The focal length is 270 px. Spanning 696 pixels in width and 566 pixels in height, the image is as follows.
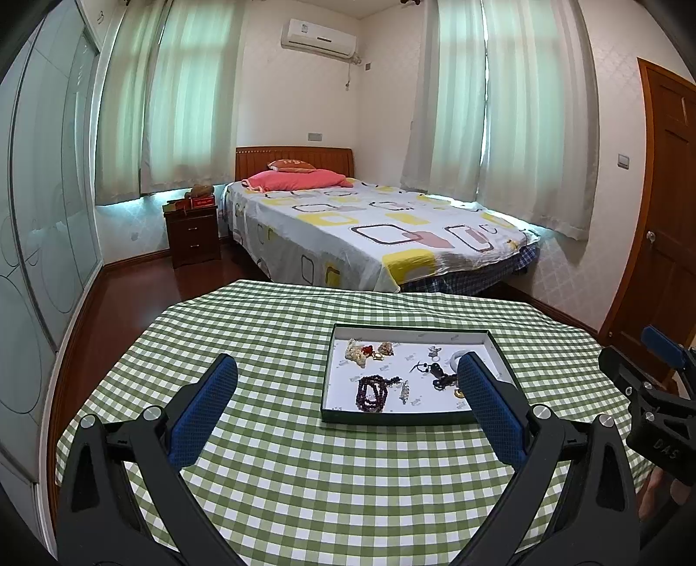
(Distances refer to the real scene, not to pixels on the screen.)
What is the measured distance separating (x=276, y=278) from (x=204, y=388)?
1.36 m

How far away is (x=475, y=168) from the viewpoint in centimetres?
173.6

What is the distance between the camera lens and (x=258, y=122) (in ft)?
7.16

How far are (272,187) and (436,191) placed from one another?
1.34m

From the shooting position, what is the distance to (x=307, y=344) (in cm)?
50.6

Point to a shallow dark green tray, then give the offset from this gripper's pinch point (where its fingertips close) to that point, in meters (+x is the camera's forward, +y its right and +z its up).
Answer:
[394, 418], offset (0.204, 0.064, -0.156)

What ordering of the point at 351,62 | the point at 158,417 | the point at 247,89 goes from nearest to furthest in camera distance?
the point at 158,417, the point at 247,89, the point at 351,62

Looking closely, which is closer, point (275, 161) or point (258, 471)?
point (258, 471)

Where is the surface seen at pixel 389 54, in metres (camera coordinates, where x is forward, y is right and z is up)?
(2.038, 0.432, 2.363)

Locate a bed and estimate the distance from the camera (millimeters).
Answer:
(370,231), 991 millimeters

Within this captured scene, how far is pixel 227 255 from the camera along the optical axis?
220.7 centimetres

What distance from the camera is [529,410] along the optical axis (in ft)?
0.22

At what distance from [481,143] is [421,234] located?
1265 millimetres

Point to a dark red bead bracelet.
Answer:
(372,394)

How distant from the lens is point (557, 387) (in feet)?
1.27

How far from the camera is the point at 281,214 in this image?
1253mm

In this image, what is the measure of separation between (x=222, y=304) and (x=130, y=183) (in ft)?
6.43

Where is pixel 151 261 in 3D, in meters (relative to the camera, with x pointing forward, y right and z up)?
(1.996, -1.827, 0.177)

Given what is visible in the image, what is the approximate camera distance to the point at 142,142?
1.49 metres

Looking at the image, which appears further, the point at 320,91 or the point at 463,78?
the point at 320,91
